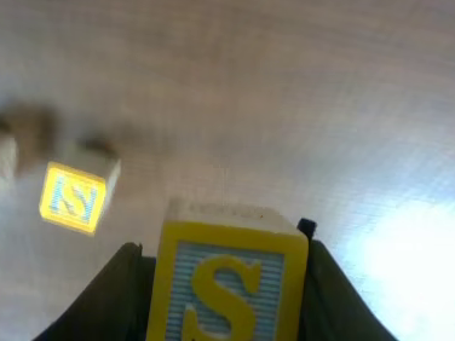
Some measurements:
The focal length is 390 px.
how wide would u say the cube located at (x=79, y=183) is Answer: 34 millimetres
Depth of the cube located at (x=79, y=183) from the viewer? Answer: 196 millimetres
